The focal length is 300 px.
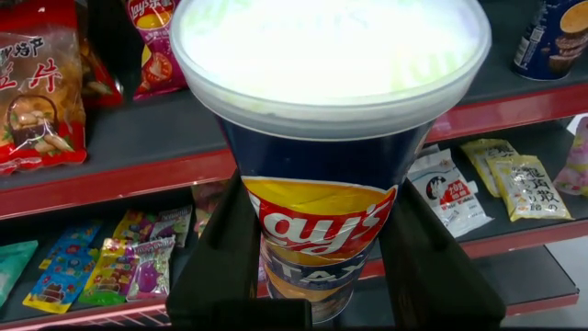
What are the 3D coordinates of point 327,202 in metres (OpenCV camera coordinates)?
(0.008, 0.007, 0.073)

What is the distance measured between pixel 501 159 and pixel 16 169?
1027 mm

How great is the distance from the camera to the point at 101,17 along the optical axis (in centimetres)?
54.5

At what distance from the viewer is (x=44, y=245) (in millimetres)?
871

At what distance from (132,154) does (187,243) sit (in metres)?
0.439

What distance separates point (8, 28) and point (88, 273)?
597 millimetres

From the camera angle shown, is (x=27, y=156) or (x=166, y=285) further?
(x=166, y=285)

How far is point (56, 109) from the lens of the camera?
0.421m

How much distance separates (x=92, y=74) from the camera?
0.502 metres

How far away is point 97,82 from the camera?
506 mm

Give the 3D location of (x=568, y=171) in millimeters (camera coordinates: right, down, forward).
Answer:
(661, -3, 726)

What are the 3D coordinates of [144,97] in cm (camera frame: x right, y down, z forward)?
(-26.5, -13.1, 51.9)

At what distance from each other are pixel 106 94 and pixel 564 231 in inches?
40.46

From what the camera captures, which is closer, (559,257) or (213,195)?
(213,195)

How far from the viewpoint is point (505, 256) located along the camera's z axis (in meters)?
1.053

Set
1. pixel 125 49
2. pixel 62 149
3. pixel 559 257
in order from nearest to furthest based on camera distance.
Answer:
pixel 62 149 → pixel 125 49 → pixel 559 257

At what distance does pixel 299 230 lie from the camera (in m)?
0.083

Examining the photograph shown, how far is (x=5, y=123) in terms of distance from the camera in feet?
1.364

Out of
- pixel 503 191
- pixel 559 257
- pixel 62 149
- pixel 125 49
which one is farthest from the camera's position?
pixel 559 257

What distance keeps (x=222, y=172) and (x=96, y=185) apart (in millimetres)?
173

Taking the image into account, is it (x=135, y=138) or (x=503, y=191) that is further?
(x=503, y=191)

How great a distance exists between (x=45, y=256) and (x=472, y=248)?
115.6cm

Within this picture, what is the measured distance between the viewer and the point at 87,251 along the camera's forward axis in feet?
2.678
